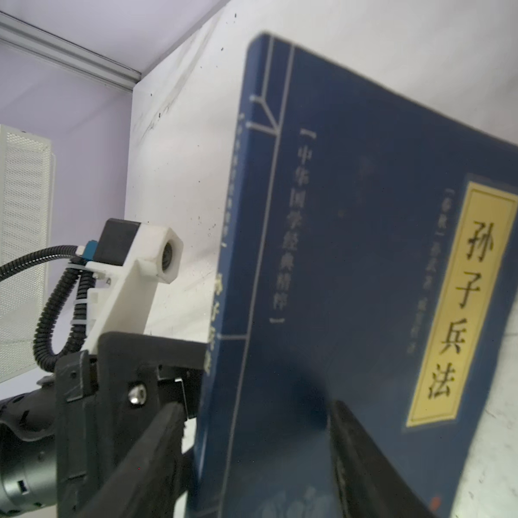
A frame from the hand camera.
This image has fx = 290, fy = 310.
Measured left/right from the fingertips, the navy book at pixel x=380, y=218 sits 1.6in to the right.
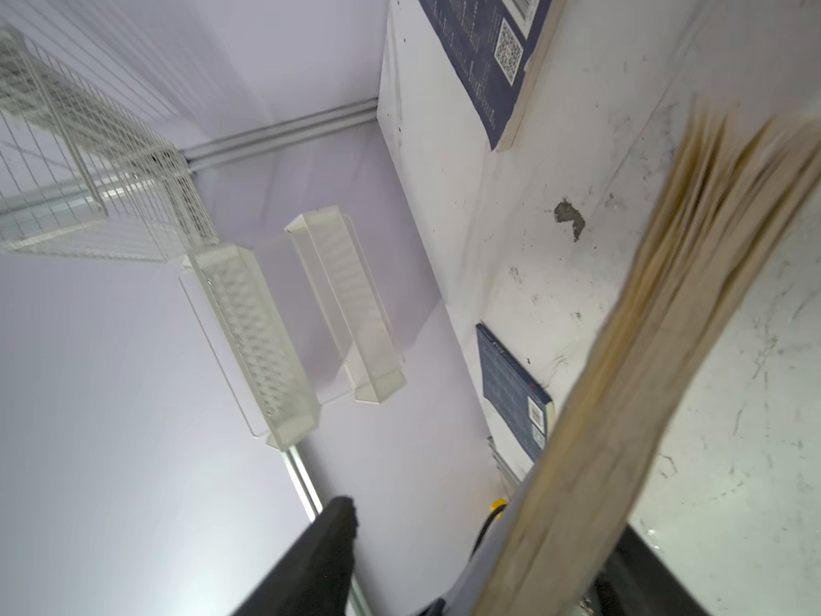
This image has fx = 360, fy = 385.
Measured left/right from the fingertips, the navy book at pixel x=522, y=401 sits 3.0in to the right.
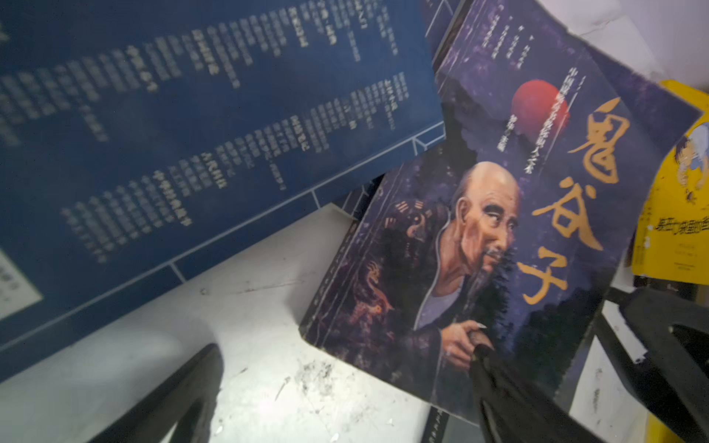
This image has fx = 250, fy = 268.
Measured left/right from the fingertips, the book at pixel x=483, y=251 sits 2.9in to the right.
